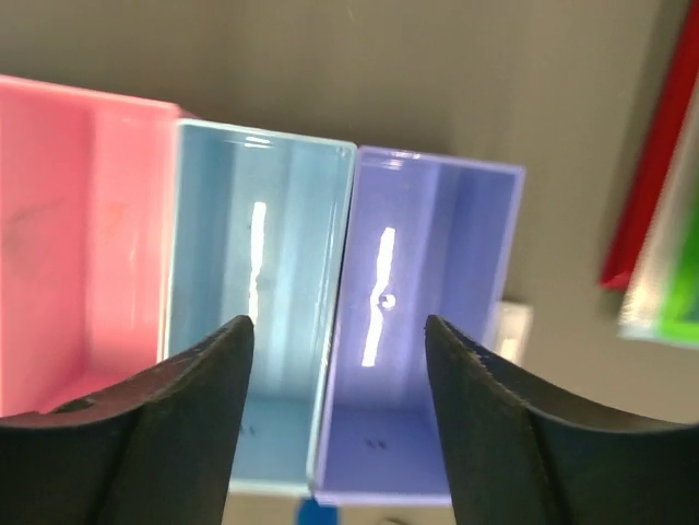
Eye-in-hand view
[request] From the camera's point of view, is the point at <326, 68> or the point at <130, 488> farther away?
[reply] the point at <326, 68>
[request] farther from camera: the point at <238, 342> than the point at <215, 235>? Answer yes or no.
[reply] no
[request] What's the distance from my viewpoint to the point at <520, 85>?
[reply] 24.4cm
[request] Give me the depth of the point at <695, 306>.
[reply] 25.5cm
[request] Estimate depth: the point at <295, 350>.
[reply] 26.8cm
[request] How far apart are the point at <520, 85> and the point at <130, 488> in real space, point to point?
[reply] 26.2cm
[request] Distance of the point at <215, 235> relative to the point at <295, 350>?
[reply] 8.5cm
